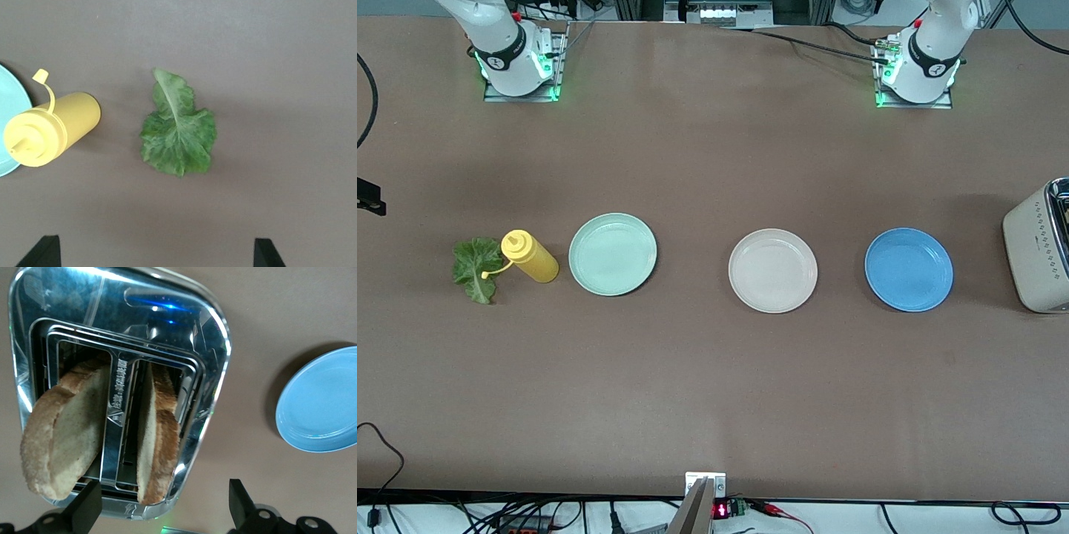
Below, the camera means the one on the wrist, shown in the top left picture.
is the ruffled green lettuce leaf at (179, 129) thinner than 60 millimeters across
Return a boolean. False
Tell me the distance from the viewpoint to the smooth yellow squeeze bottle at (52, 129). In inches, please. Somewhere near 14.0 inches.
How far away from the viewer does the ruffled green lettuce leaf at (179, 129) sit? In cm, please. Estimated at 49.7 centimeters.
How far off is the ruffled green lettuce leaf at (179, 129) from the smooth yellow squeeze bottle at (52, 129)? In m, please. Around 0.196 meters, point to point.
